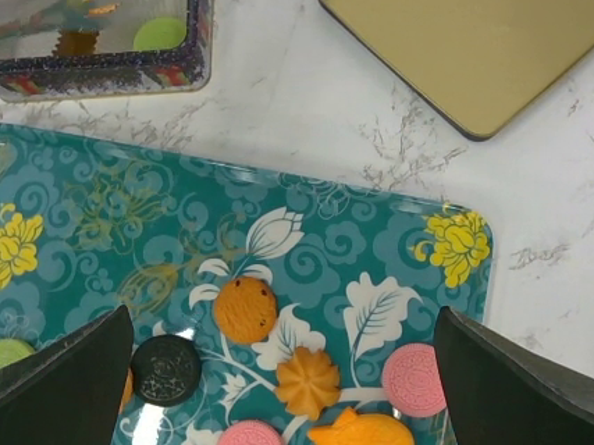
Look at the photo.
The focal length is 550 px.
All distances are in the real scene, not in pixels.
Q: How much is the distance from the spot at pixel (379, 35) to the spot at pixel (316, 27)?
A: roughly 4.6cm
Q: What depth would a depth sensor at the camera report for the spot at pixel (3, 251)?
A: roughly 38.3cm
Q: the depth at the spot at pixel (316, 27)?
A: roughly 40.7cm
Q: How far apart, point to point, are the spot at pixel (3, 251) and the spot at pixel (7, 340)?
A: roughly 6.5cm
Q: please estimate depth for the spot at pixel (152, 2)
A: roughly 40.0cm
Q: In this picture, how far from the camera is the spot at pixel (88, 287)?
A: roughly 37.0cm
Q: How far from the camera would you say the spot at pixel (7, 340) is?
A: roughly 36.0cm
